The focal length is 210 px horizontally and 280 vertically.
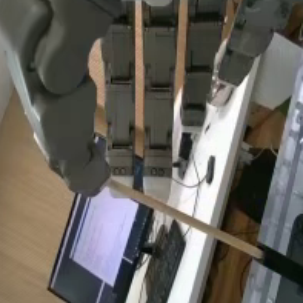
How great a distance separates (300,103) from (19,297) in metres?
2.974

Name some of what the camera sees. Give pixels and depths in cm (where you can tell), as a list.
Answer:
- dark stretch (283, 268): 14.1 cm
- chopstick (183, 217)

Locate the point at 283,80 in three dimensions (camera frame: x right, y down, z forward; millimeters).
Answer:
(372, -150, 595)

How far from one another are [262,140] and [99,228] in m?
1.307

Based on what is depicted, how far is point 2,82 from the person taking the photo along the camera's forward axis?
2.298m

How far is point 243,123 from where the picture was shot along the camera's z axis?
54.9cm

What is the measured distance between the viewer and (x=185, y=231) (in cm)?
65.4

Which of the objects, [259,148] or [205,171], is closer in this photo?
[205,171]

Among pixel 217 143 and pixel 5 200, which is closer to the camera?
pixel 217 143

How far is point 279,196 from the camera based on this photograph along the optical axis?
0.218 meters

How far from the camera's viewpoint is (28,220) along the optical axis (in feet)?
7.956

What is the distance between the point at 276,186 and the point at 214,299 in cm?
163.0

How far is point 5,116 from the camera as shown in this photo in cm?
249.3

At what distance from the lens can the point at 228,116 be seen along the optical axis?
0.608m

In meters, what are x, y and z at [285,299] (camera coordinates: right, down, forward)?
(0.103, 0.086, 0.165)

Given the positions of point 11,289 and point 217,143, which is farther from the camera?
point 11,289

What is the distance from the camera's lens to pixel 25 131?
98.66 inches

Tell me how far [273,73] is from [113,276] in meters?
0.775
